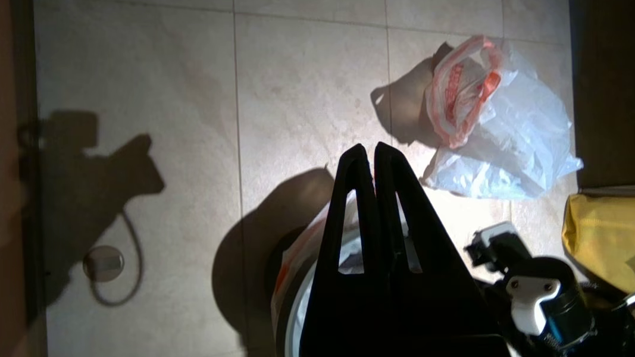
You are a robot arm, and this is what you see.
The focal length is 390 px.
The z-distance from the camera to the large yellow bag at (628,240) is 79.6 cm.
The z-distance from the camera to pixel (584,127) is 93.5 cm.
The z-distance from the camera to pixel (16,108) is 58.2 cm.
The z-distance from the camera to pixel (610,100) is 96.0 cm.
